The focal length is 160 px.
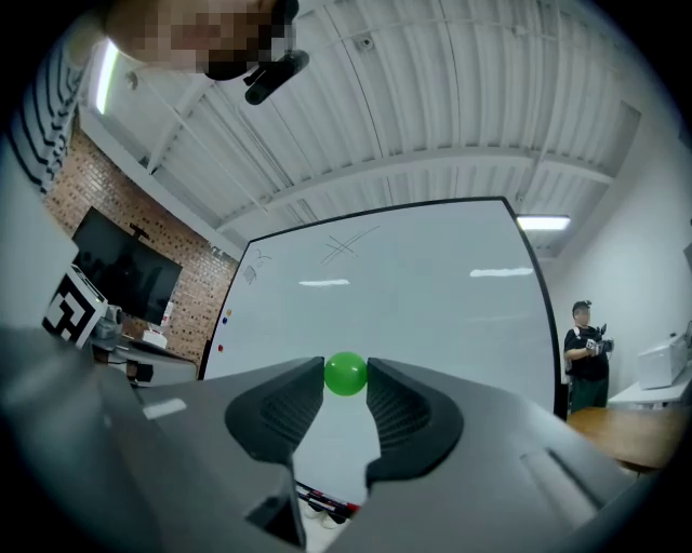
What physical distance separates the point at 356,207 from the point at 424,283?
1.929 m

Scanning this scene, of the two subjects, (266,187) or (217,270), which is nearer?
(266,187)

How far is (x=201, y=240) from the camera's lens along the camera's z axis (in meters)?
2.208

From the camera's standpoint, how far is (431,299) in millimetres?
362

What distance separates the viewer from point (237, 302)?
64.3 cm

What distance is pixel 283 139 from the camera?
4.368 feet

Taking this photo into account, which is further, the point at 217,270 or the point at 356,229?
the point at 217,270

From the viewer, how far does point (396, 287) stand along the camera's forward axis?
0.413 metres

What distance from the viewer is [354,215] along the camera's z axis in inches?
24.02

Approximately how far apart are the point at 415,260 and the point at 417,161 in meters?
1.479

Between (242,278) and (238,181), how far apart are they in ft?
5.446

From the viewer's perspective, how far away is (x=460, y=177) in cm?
151.5

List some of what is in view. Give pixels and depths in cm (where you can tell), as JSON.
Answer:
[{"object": "whiteboard", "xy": [411, 291], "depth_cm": 39.2}, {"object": "person", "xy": [584, 356]}, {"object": "round green magnet", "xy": [346, 375], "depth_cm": 9.5}]

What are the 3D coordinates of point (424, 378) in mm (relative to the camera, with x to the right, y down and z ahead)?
(35, 48, 63)

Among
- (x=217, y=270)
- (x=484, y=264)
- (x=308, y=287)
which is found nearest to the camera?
(x=484, y=264)

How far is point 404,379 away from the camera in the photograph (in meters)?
0.065

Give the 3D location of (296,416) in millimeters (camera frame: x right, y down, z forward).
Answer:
(-25, 71, 65)

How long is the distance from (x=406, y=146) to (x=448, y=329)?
69.68 inches
